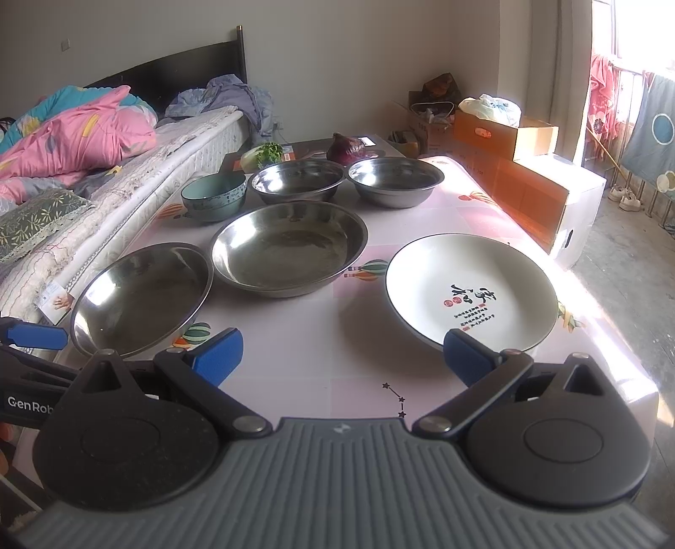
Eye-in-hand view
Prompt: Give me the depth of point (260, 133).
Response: It's about 1.563 m away.

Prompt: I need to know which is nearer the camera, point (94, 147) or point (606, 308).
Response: Point (94, 147) is closer.

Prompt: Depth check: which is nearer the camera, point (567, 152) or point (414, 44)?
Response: Point (567, 152) is closer.

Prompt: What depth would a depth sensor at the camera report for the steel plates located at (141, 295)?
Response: I'd say 0.347 m.

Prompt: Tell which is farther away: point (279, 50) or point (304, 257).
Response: Farther: point (279, 50)

